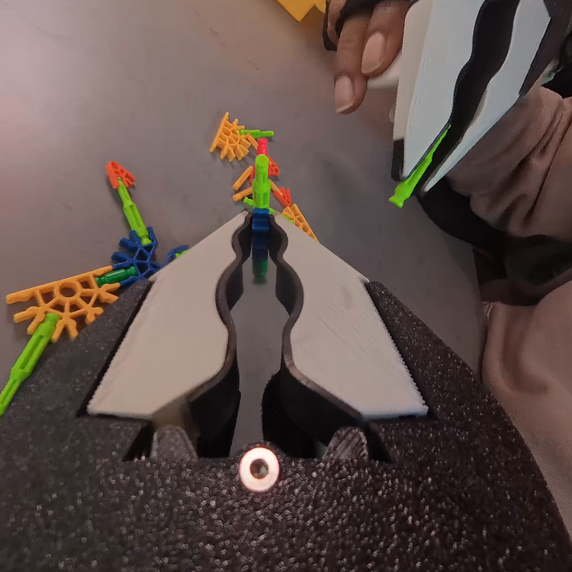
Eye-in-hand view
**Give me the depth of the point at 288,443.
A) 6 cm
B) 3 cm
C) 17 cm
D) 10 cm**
C

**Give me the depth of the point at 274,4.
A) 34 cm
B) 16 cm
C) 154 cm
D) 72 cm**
A

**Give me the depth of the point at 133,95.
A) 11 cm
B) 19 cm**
B

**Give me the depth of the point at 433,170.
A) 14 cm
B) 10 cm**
A

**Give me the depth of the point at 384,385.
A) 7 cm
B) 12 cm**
A

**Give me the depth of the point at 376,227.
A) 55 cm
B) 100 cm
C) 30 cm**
C

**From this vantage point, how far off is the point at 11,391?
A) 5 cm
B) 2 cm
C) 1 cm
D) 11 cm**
D

